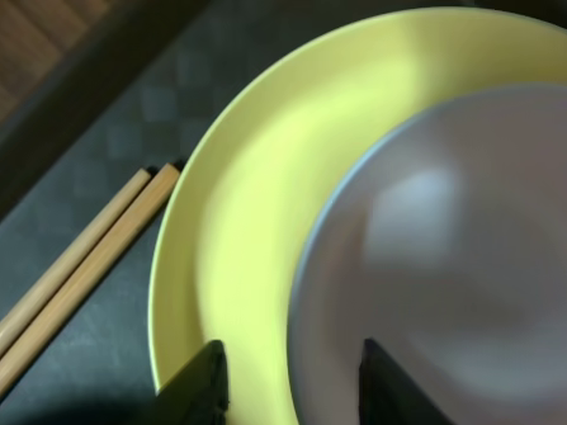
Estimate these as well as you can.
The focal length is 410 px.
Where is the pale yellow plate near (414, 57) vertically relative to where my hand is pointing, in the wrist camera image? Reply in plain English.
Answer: I'd say 6.5 cm up.
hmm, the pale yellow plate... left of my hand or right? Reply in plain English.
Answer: Hmm, right.
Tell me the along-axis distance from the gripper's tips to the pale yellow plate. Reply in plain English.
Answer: Roughly 7.9 cm.
